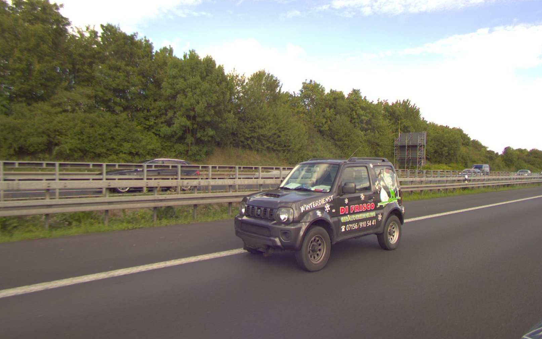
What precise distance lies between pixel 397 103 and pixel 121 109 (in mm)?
54344

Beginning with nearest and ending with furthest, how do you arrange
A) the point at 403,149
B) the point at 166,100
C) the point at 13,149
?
the point at 13,149
the point at 166,100
the point at 403,149

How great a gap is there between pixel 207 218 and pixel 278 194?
5113mm

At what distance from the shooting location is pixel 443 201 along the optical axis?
55.2 ft

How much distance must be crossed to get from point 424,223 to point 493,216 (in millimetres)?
3515

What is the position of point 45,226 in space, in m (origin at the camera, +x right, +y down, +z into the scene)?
(-5.47, 1.32, 7.99)

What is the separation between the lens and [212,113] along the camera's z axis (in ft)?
104

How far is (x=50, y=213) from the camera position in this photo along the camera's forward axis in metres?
7.83

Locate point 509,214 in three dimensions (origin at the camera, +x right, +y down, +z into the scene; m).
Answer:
(8.58, 1.54, 12.20)

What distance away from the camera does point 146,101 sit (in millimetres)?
31403

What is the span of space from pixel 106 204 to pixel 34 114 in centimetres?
2245

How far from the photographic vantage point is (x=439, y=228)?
8863 mm

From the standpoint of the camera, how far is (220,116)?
3268 cm

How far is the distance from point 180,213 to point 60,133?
20.2m

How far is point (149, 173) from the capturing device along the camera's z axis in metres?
14.2

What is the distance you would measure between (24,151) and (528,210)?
31.2 m

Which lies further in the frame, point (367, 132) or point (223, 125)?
point (367, 132)

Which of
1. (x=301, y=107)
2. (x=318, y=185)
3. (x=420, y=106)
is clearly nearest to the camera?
(x=318, y=185)

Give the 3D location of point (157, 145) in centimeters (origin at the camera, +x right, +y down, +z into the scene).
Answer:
(-1059, -211, 3099)

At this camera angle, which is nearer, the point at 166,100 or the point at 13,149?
the point at 13,149

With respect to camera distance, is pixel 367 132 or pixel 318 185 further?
pixel 367 132

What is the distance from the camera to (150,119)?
103 ft

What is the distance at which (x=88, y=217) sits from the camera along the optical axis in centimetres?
939
